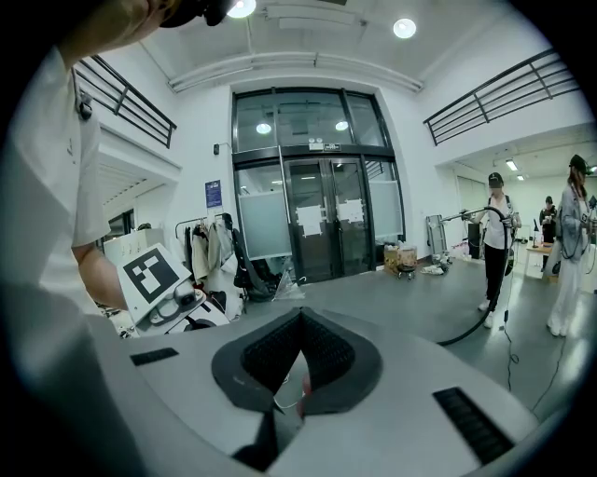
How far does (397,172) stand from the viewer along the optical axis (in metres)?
2.77

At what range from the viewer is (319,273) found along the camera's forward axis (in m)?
2.80

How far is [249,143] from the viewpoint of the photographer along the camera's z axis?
246.2 cm

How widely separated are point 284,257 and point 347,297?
55.98 inches

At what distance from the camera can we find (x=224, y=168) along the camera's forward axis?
214.6cm

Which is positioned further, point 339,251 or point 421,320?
point 339,251

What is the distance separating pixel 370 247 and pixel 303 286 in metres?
1.62

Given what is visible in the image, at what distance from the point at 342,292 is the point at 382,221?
181.2cm

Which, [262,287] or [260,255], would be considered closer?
[262,287]

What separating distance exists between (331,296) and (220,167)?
9.595ft

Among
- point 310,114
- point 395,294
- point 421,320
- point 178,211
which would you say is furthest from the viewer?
point 310,114

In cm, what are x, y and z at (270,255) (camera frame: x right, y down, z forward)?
(-59.4, 33.2, 269.0)

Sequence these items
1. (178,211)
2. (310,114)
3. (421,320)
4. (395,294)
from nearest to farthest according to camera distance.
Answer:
(421,320) → (395,294) → (178,211) → (310,114)

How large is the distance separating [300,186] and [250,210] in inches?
42.00

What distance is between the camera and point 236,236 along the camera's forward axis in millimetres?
2058

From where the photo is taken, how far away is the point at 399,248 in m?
2.46

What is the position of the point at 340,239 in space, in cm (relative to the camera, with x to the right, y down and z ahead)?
(76.9, 2.3, 275.0)

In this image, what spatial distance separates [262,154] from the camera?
2.41 m

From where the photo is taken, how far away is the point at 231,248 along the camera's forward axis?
2.08 m

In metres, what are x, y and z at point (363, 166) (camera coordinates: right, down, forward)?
(1.311, -1.542, 2.653)

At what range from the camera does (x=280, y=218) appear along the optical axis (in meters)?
2.65

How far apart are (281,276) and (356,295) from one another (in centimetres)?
156.6

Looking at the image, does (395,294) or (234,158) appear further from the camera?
(234,158)
